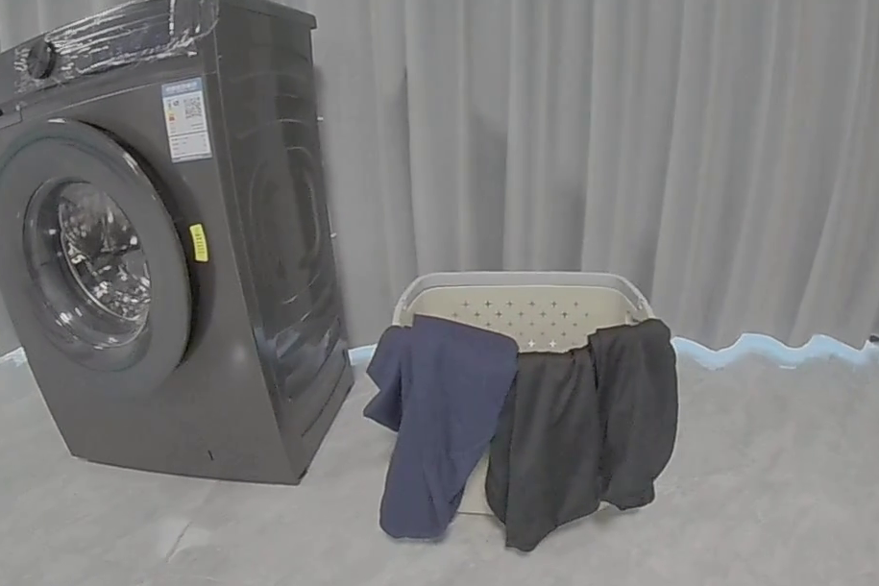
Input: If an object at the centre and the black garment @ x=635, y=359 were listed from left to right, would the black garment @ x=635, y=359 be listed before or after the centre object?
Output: after
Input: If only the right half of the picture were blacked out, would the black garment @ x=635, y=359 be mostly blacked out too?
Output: yes
